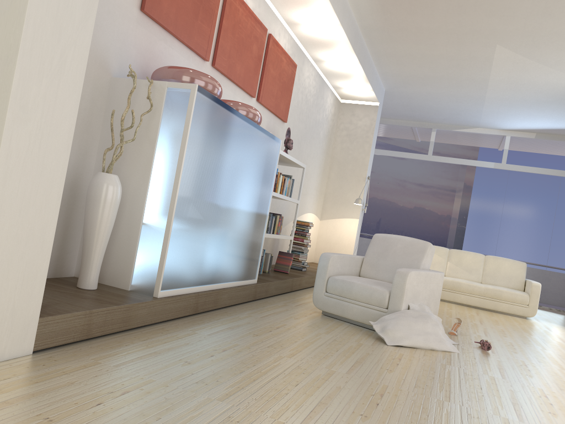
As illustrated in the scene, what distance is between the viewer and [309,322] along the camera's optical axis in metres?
4.06

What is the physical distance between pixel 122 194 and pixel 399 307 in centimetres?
238

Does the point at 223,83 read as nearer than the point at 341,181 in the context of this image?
Yes

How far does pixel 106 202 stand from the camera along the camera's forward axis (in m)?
2.97

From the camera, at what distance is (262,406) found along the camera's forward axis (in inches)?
80.9

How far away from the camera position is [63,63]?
2093mm

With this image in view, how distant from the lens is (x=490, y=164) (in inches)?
416

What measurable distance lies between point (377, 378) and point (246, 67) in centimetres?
359

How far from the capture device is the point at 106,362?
2250 mm

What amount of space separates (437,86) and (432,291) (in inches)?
202

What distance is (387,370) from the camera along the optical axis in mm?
2994

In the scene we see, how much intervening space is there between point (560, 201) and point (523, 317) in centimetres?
391

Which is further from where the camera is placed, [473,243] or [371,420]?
[473,243]

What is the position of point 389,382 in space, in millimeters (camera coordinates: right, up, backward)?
(598, -954, -2743)

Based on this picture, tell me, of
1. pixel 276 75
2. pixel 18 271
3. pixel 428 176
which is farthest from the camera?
pixel 428 176

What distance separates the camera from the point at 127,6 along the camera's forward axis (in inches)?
135

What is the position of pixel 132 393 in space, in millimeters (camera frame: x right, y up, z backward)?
(-598, -723, -1952)

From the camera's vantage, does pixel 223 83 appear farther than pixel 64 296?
Yes

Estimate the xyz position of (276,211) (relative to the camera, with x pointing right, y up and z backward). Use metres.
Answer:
(-0.09, 0.01, -6.82)

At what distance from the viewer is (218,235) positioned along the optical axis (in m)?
3.77

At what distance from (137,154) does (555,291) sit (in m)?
9.62

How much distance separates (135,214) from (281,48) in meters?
3.56

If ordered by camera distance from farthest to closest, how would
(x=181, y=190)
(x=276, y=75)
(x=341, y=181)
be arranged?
1. (x=341, y=181)
2. (x=276, y=75)
3. (x=181, y=190)
